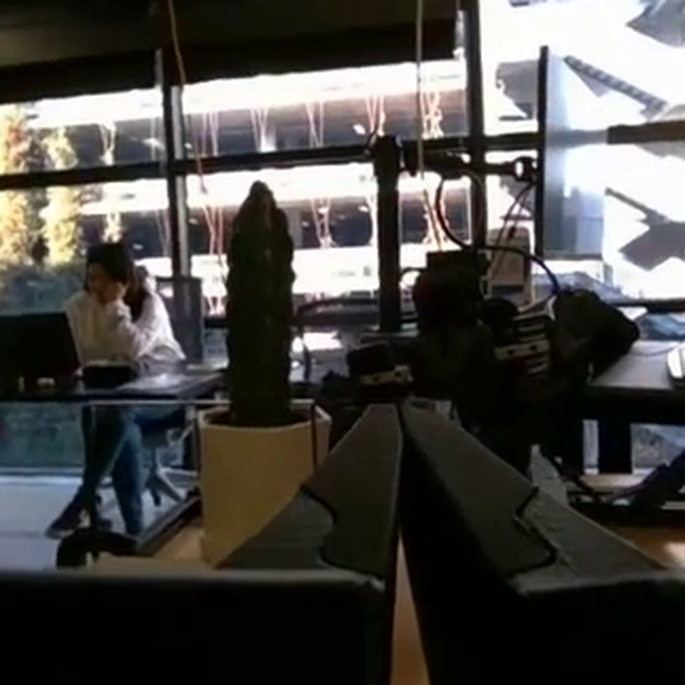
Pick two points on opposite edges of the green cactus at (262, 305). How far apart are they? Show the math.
Actual size ≈ 6.2 cm
Opposite edges: (227, 305), (291, 305)
Apparent size = 291 − 227 = 64 px
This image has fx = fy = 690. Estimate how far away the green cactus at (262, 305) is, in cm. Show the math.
Distance from the camera = focal length × actual size / apparent size = 690 × 6.2 / 64 = 66.8 cm
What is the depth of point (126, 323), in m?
2.592
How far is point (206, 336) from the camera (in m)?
3.305
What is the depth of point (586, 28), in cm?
305.1
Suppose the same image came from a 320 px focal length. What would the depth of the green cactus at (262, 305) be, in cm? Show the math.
Distance from the camera = focal length × actual size / apparent size = 320 × 6.2 / 64 = 31.0 cm
